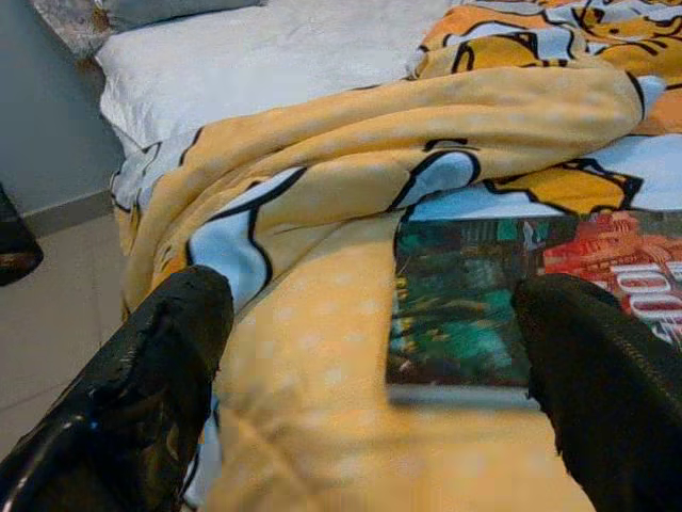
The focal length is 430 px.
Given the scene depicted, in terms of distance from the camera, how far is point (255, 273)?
290 millimetres

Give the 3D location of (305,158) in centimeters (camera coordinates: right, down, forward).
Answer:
(-2.7, -7.2, 33.7)

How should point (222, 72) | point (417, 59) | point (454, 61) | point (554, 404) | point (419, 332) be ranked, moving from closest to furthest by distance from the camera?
1. point (554, 404)
2. point (419, 332)
3. point (454, 61)
4. point (417, 59)
5. point (222, 72)

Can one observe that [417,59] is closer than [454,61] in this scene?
No

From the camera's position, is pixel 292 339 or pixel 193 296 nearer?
pixel 193 296

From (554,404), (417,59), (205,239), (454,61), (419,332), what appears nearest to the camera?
(554,404)

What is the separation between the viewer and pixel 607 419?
0.069 metres

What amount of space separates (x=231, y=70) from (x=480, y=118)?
0.531 metres

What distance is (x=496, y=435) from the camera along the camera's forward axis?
0.191 m

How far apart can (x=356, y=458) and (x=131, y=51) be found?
1004 mm

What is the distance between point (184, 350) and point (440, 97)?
330 millimetres

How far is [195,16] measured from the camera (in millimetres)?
1117

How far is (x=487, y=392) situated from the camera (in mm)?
199

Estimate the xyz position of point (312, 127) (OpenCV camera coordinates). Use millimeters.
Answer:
(-23, -103, 361)

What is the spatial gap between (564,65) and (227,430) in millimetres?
414

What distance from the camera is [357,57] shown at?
0.693 m

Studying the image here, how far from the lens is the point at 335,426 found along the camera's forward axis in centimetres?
21.7

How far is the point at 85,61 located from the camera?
3.529ft

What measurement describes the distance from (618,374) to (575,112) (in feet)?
1.053

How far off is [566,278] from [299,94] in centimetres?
55.7

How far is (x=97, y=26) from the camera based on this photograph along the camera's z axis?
1.060 metres

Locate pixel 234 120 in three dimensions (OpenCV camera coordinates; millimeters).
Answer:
(-115, -143, 472)
